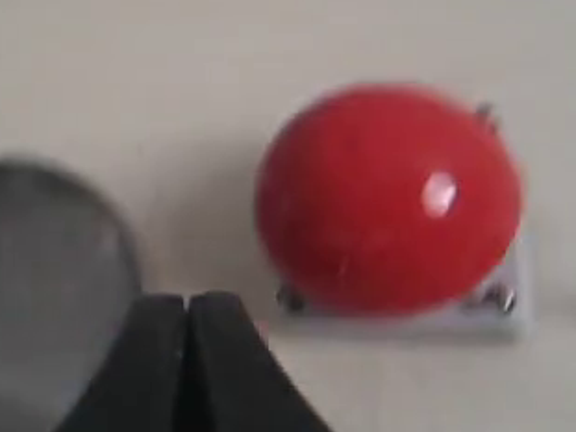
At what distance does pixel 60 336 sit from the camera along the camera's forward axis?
14.80 inches

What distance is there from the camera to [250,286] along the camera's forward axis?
1.212 ft

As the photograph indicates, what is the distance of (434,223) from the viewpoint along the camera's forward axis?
28.8 cm

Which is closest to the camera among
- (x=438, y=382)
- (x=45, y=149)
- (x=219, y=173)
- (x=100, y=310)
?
(x=438, y=382)

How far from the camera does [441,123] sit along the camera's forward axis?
0.971 ft

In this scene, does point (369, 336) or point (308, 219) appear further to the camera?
point (369, 336)

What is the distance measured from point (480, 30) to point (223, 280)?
0.157 meters

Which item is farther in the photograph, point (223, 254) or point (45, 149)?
point (45, 149)

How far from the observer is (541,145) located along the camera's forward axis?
366 mm

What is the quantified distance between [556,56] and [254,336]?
0.314m

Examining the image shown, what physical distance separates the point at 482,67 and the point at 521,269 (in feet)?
0.369

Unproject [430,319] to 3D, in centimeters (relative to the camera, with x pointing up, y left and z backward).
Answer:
(-3.4, -4.8, -32.6)

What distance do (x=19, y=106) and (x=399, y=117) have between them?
9.68 inches

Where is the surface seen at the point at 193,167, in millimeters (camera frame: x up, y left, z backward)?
(21, 42, -410)

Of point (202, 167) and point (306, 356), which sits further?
point (202, 167)

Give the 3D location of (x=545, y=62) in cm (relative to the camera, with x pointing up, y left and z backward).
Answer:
(6.4, -10.5, -38.7)

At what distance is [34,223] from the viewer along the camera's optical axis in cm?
40.8

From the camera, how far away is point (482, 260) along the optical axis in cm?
29.5

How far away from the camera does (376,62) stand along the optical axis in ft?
1.355

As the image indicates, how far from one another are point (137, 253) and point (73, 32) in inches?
6.72

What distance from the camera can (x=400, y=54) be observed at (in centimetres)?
41.1

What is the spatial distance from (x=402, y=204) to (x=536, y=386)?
0.080 metres

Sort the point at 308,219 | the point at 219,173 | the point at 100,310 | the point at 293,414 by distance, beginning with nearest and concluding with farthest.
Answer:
the point at 293,414
the point at 308,219
the point at 100,310
the point at 219,173
